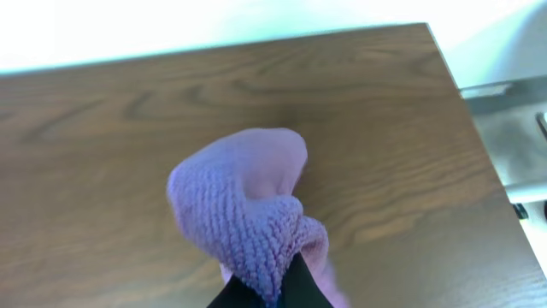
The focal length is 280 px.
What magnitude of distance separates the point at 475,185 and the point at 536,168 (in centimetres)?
120.5

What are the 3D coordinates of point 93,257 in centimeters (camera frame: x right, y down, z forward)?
(-22.7, 13.3, 35.1)

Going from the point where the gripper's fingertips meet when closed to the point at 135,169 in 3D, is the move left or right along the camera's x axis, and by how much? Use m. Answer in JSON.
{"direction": "left", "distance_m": 0.190}

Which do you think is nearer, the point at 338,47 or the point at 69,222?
the point at 69,222

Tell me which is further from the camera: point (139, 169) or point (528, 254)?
point (528, 254)

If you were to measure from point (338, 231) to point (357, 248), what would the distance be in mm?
35

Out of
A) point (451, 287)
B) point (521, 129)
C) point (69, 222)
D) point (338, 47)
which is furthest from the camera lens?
point (521, 129)

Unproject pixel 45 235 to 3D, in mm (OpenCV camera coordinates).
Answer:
(-289, 106, 352)

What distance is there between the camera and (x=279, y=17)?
0.443 metres

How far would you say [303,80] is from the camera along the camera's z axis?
45.8 centimetres

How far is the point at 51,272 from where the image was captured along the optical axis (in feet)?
1.120

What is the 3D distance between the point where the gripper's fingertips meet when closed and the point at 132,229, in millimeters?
334

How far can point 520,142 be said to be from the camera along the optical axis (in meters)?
1.286

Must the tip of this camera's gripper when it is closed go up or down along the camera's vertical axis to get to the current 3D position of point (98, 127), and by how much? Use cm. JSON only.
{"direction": "up", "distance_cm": 7.2}

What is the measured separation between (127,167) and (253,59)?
25.5cm

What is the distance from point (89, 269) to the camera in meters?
0.347

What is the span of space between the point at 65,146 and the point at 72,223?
10.8cm

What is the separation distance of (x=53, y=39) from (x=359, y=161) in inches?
18.82

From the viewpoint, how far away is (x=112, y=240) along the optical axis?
1.178ft

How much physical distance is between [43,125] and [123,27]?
17.9 cm

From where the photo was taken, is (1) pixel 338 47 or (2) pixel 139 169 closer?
(2) pixel 139 169

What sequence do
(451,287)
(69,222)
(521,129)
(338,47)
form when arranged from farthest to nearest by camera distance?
(521,129) → (338,47) → (451,287) → (69,222)

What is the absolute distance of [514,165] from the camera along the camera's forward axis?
1.250 m

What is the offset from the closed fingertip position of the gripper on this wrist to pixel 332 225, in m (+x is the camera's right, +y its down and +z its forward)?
(0.089, 0.070, 0.303)

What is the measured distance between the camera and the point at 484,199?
17.17 inches

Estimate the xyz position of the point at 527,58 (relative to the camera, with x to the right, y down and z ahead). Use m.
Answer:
(0.752, -0.275, 0.805)

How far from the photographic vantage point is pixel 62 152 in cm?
38.2
